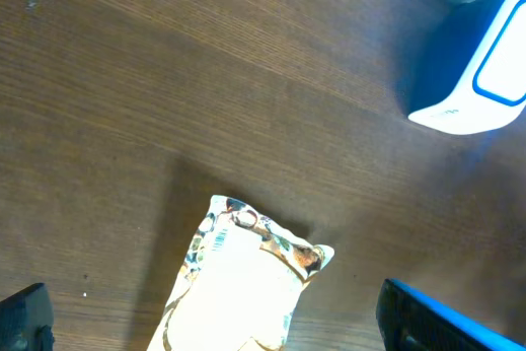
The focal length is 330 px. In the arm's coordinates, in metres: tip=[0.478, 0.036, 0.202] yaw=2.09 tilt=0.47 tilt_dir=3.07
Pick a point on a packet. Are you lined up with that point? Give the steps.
Packet: pixel (250, 267)
Spot straight below the gripper: (152, 203)
Gap right in the picture ~ 0.089 m
Gap up in the picture ~ -0.059 m
Picture right, in the arm's axes = (cos(yaw), sin(yaw)) = (cos(2.09), sin(2.09)) = (-0.496, 0.868)
Picture up, in the arm's axes = (-sin(yaw), cos(yaw)) = (-0.868, -0.496)
Move = gap right * picture right + gap up * picture up = 0.089 * (-0.496, 0.868) + (-0.059) * (-0.868, -0.496) = (0.007, 0.107) m
Goal = tip + move = (0.478, 0.036) + (0.007, 0.107) = (0.485, 0.143) m
Distance to move = sqrt(0.007**2 + 0.107**2) = 0.107 m
Lined up (within 0.02 m)? 0.107 >= 0.02, so no
